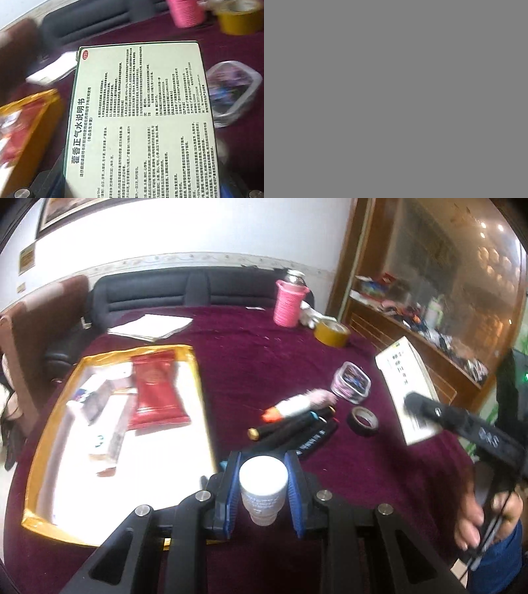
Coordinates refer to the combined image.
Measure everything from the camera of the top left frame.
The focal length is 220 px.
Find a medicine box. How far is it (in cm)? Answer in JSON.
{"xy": [143, 132], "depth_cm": 9.8}
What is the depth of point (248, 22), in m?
0.413
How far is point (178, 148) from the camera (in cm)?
9.3
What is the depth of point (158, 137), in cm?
9.7
